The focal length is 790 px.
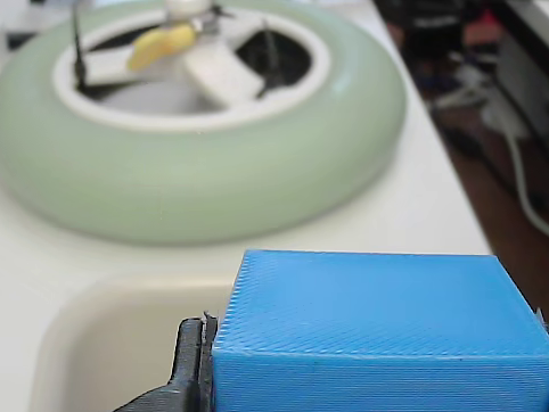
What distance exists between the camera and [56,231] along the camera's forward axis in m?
0.47

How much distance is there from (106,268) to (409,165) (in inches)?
8.49

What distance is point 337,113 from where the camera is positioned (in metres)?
0.47

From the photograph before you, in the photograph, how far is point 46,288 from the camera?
42.5 cm

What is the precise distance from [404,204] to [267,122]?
10.4 centimetres

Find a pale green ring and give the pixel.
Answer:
[198, 118]

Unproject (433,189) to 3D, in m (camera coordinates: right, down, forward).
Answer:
(0.103, -0.011, 0.504)

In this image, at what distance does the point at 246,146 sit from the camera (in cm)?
44.1

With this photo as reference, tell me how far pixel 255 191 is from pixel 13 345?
0.521 feet

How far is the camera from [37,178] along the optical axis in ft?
1.46

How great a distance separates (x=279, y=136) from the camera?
0.45m

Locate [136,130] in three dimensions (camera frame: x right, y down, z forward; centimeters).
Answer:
(-8.0, -4.4, 44.7)

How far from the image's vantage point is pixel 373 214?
0.48 metres

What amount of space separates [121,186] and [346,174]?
0.13 m

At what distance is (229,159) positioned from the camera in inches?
17.07
